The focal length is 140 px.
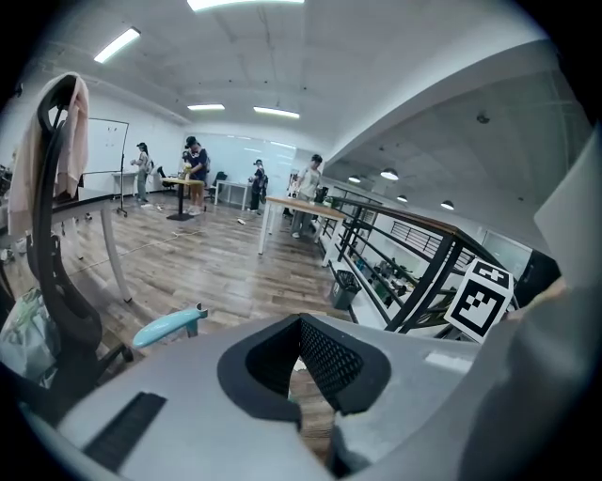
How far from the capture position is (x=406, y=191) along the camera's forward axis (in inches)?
244.92

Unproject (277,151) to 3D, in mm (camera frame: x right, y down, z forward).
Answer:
(-755, -3073, 4331)

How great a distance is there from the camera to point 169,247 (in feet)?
4.504

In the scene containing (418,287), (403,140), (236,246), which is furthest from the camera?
(403,140)

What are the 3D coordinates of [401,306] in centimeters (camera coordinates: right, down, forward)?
(69.2, 44.2, 79.6)

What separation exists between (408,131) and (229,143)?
5.462 metres

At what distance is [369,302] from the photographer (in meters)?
1.292

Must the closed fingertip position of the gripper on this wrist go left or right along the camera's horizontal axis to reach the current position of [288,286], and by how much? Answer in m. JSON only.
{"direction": "left", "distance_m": 0.119}

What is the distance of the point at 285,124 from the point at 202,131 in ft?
10.156

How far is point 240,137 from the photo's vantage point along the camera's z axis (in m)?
4.058

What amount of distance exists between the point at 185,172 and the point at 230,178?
2.953 meters

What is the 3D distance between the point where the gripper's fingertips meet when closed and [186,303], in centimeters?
119.0

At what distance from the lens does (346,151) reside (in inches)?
119.08

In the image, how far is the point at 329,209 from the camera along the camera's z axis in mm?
2043

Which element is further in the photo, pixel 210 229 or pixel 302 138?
pixel 302 138

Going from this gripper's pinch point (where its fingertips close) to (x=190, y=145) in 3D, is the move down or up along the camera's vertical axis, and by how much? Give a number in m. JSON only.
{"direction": "up", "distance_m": 1.926}

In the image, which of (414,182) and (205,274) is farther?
(414,182)

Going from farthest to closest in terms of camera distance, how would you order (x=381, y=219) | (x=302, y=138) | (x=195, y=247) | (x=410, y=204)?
(x=381, y=219) > (x=410, y=204) > (x=302, y=138) > (x=195, y=247)

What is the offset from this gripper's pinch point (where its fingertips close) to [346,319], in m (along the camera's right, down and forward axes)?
(0.412, 0.642, 1.026)

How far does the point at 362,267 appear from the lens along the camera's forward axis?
7480mm

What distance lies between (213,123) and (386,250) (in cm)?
1017.5

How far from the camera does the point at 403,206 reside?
6.702m

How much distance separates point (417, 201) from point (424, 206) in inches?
20.07

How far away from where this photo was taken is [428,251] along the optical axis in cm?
538.7

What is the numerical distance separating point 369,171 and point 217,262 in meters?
7.265

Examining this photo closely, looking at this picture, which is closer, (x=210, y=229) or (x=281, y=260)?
(x=281, y=260)

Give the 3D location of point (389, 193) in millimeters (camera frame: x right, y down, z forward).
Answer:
(4713, -2547, 6461)
